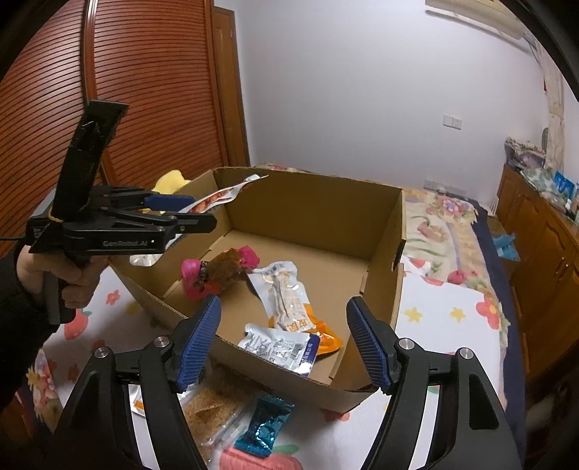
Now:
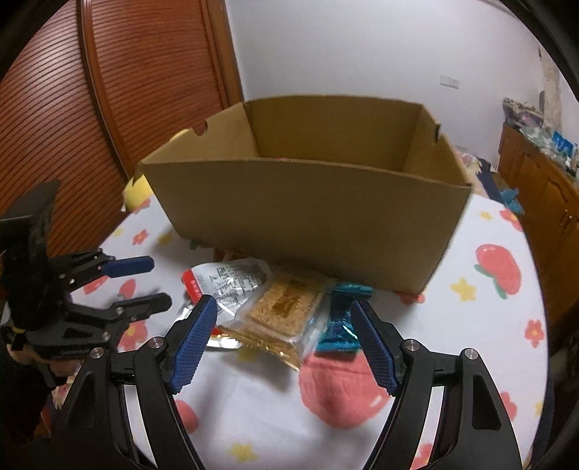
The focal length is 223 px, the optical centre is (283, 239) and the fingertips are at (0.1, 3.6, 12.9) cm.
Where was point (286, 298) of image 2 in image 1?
[209, 407]
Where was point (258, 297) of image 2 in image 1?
[190, 397]
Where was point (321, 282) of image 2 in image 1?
[247, 395]
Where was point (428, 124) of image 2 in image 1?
[397, 228]
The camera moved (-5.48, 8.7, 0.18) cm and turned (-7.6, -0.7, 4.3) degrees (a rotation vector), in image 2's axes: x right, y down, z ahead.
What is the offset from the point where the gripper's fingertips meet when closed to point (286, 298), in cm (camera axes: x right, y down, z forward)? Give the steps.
Same point in image 1: (209, 407)
Lens distortion: too large to triangulate
Depth by eye ≈ 16.4 cm
Right of the camera ≈ 0.2 cm
Down from the camera ≈ 4.5 cm
From the fingertips = (right, down, depth) - fingertips = (0.2, 4.5, 16.4) - (0.1, 3.6, 12.9) = (0.1, 0.9, 3.5) cm
Would closing now pinch that exact spot? no
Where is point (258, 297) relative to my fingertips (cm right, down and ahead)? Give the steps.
Same point in image 1: (190, 397)
Lens distortion: too large to triangulate
Depth by eye ≈ 16.8 cm
Right of the camera = (x - centre x) · depth / focal length = (258 - 283) · 16.8 / 223 = -1.9 cm
Down from the camera = (y - centre y) · depth / focal length = (297 - 239) · 16.8 / 223 = 4.4 cm
From the fingertips = (right, down, depth) - fingertips = (-1.9, 4.4, 16.8) - (0.1, 3.6, 12.9) = (-2.0, 0.8, 3.9) cm
Would closing now pinch that exact spot? no
